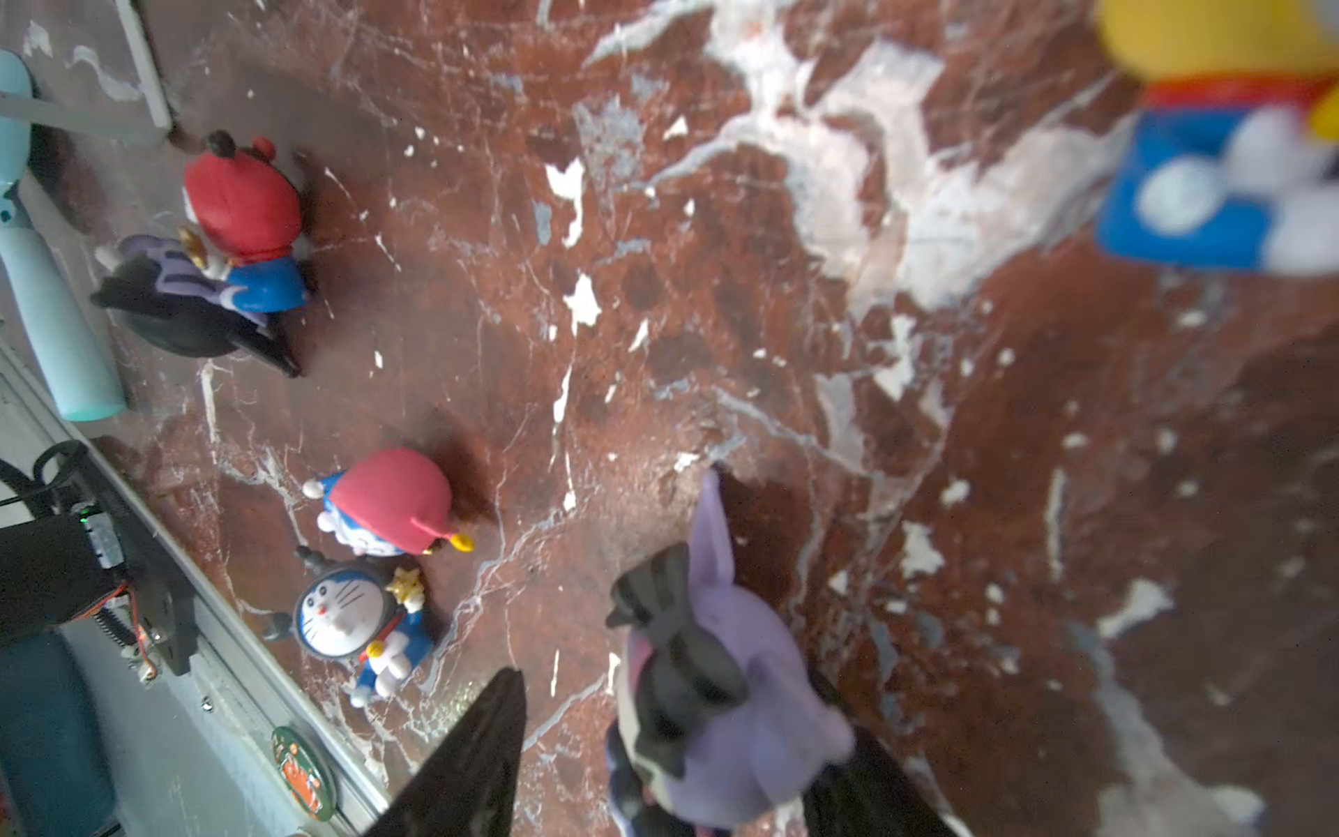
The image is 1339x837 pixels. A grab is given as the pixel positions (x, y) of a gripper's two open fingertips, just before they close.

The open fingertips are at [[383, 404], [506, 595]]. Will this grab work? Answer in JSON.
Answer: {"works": true}

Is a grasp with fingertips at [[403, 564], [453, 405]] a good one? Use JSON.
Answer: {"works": true}

